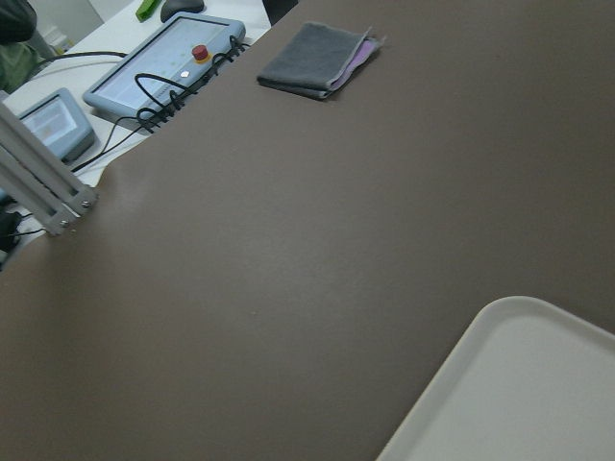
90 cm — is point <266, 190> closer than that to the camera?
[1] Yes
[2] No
[1]
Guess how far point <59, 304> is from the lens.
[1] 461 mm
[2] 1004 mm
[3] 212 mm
[1]
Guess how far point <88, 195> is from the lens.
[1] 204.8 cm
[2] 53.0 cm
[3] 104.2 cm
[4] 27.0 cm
[2]
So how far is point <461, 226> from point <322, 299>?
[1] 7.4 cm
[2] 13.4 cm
[2]
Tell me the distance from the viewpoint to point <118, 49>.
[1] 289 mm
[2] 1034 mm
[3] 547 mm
[2]
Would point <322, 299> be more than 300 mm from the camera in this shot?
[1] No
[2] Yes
[2]
